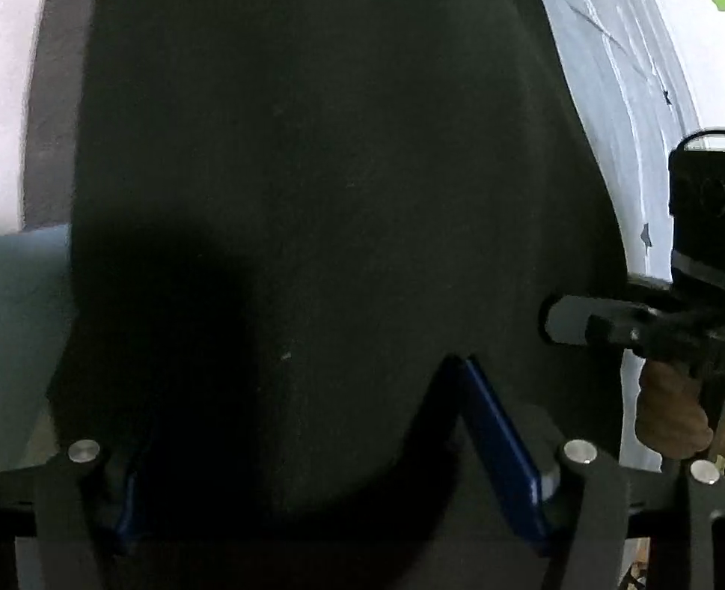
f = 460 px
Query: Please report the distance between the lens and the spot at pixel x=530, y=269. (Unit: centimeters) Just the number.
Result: 17.8
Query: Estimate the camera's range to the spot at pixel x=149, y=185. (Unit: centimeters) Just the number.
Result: 9.3
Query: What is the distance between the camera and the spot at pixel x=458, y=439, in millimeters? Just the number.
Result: 148
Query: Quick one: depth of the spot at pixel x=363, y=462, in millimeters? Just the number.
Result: 125
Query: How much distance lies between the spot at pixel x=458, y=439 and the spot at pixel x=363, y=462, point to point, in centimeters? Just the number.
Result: 3.9
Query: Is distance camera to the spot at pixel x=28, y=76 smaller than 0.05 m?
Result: nope
